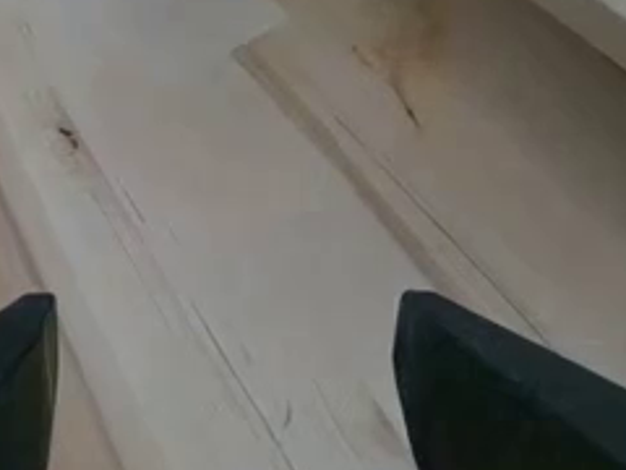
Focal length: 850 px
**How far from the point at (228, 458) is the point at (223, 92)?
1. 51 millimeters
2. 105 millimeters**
2

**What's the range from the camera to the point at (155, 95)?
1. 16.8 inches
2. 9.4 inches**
2

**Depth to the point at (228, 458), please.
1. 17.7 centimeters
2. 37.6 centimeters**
1

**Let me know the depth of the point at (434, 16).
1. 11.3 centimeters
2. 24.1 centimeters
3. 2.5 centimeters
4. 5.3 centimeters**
2

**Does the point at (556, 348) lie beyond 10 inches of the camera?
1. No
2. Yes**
1

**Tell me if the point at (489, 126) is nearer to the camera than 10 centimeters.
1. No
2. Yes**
1

